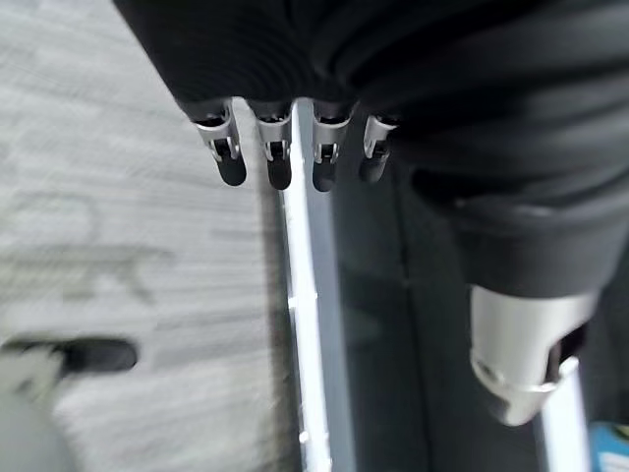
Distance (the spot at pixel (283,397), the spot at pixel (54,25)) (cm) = 83
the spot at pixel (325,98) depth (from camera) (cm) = 8
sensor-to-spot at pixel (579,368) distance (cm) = 32
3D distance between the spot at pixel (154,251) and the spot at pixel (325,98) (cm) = 58
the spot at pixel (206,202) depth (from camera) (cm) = 63
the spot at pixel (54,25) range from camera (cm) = 54
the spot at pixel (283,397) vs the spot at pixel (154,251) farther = spot at pixel (283,397)
